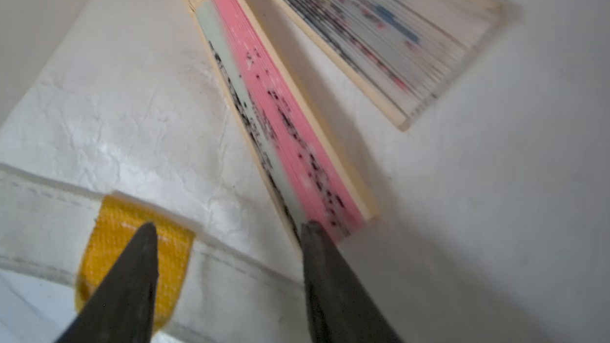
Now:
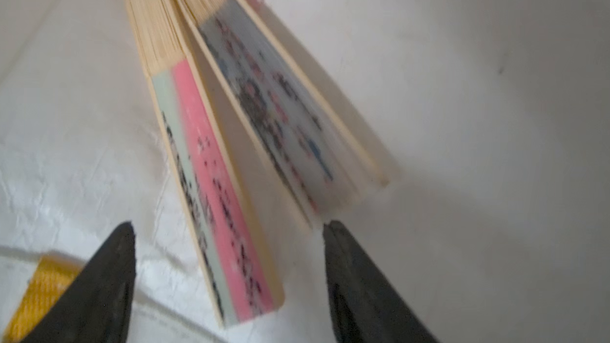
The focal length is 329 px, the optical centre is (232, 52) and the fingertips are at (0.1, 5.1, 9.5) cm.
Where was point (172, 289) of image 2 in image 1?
[245, 231]
